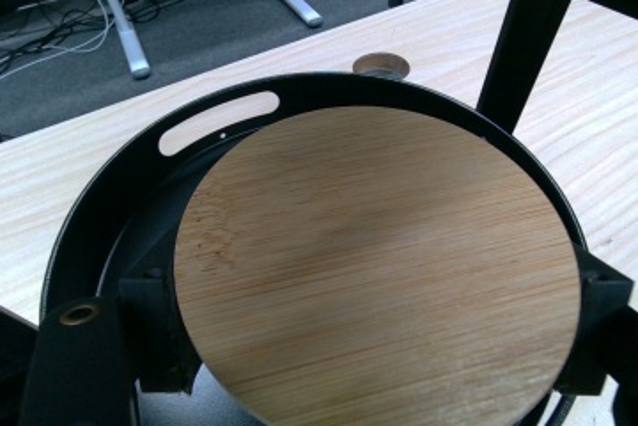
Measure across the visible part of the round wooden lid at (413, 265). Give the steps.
Physical size: about 7.4 cm
Opposite edges: (176, 265), (575, 265)
Size in pixels = 575 - 176 = 399 px
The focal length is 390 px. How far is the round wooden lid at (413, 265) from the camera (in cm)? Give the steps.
Distance from the camera = focal length * physical size / size in pixels = 390 * 7.4 / 399 = 7.2 cm
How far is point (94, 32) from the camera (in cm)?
171.4
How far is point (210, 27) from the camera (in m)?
1.69
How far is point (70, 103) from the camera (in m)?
1.40
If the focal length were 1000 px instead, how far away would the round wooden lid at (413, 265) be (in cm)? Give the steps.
Distance from the camera = focal length * physical size / size in pixels = 1000 * 7.4 / 399 = 18.5 cm
